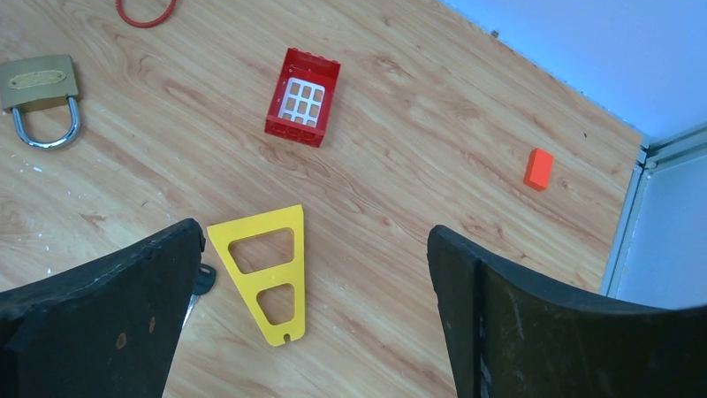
How far away along the pointing direction is the yellow block at x=247, y=227 from the gripper fingertips (cm)? Tell me briefly. About 12.3 cm, forward only.
How far off is the brass padlock at x=36, y=81 from whoever took this picture (cm)? Tell me briefly. It's roughly 37.5 cm from the lens.
